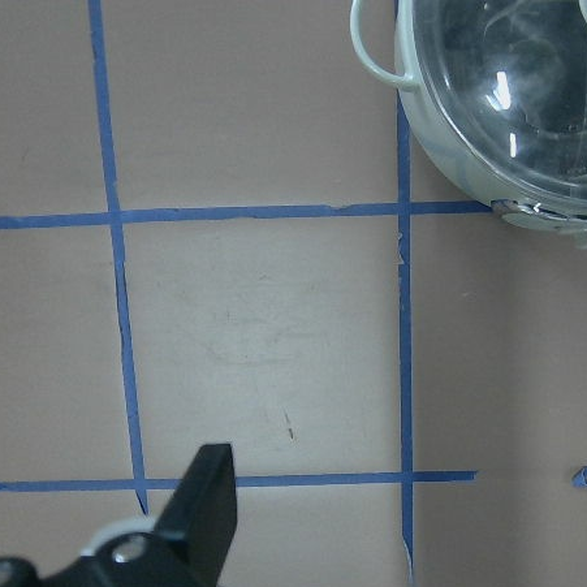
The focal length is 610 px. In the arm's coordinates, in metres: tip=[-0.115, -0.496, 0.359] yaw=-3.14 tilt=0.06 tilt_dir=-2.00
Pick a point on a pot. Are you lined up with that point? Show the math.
Pot: at (577, 116)
Spot straight below the gripper: (384, 293)
Gap right in the image ~ 0.141 m
Gap up in the image ~ 0.135 m
Image right, in the arm's axes = (cos(yaw), sin(yaw)) = (cos(-3.14), sin(-3.14)) = (-1.000, -0.002)
Image up, in the arm's axes = (-sin(yaw), cos(yaw)) = (0.002, -1.000)
Move = gap right * image right + gap up * image up = 0.141 * (-1.000, -0.002) + 0.135 * (0.002, -1.000) = (-0.141, -0.135) m
New position = tip + move = (-0.115, -0.496) + (-0.141, -0.135) = (-0.256, -0.631) m
Length of the move = sqrt((-0.141)**2 + (-0.135)**2) = 0.195 m
Lined up (within 0.02 m)? 0.195 >= 0.02, so no
